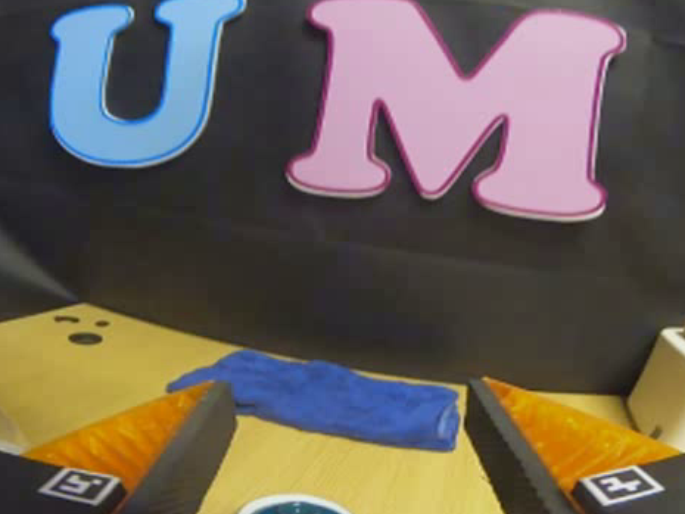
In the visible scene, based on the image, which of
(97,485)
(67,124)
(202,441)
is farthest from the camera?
(67,124)

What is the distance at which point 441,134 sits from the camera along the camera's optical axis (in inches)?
20.42

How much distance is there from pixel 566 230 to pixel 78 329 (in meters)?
0.763

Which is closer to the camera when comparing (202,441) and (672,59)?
(202,441)

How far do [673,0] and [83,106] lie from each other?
891 mm

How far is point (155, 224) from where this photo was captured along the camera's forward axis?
65.6 centimetres

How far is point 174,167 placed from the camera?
0.626 meters

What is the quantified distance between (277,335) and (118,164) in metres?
0.372

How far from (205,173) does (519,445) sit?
23.32 inches

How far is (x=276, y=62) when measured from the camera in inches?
22.36

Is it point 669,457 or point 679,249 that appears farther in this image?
point 679,249

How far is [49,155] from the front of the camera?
674 millimetres

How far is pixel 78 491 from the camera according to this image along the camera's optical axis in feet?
0.241

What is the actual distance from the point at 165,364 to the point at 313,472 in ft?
1.026

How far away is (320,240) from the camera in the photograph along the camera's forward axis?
599mm

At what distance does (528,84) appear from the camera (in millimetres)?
480

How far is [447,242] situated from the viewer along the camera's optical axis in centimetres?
55.2

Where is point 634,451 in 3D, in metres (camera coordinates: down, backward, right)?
(0.057, -0.092, 0.072)

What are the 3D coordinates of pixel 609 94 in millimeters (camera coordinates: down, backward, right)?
(-209, -456, 314)

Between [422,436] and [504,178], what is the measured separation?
34.2cm

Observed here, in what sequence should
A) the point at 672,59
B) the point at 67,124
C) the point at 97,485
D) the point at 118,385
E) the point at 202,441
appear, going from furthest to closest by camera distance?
the point at 67,124 > the point at 118,385 > the point at 672,59 > the point at 202,441 > the point at 97,485

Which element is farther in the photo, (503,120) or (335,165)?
(335,165)

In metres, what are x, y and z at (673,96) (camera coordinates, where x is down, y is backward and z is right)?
(-0.209, -0.431, 0.400)
